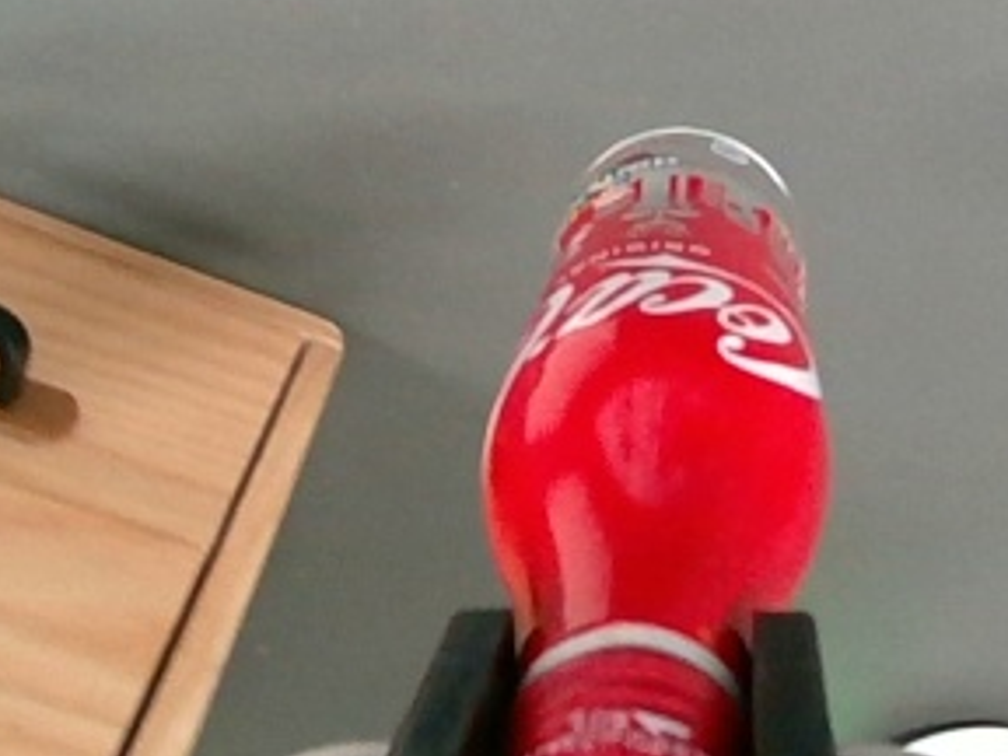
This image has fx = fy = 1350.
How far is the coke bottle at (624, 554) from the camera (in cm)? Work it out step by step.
True span ~ 4.3 cm
Opposite edges: (495, 554), (813, 554)
Span in pixels = 813 - 495 = 318 px
Depth = focal length * true span / span in pixels = 1350 * 4.3 / 318 = 18.3 cm
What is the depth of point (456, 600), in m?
0.667
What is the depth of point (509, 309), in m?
0.600
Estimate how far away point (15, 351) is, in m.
0.445
